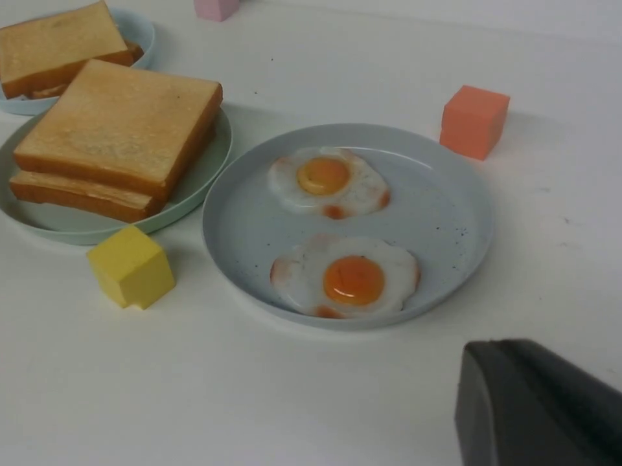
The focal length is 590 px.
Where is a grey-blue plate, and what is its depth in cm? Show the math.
Position in the image: (434, 221)
Edges: (203, 226), (493, 226)
Span in pixels = 493 - 203 = 290 px
Actual span ≈ 18.5 cm
Distance from the camera = focal length · actual span / span in pixels = 590 · 18.5 / 290 = 37.6 cm
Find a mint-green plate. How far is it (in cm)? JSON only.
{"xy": [69, 225], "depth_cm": 42.7}
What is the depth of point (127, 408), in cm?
32.2
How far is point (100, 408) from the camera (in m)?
0.32
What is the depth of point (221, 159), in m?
0.46
